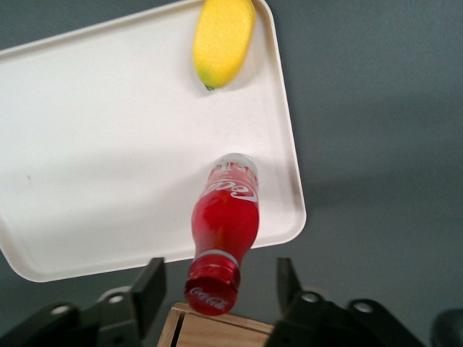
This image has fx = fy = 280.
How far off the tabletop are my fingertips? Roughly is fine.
16 centimetres
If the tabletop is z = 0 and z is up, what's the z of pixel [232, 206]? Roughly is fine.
12 centimetres
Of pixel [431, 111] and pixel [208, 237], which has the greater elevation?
Pixel [208, 237]
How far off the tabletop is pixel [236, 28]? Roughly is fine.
4 centimetres
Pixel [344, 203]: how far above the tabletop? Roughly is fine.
0 centimetres
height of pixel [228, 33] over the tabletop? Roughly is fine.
4 centimetres
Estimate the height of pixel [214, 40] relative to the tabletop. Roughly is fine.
4 centimetres
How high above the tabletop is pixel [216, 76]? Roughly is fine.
4 centimetres
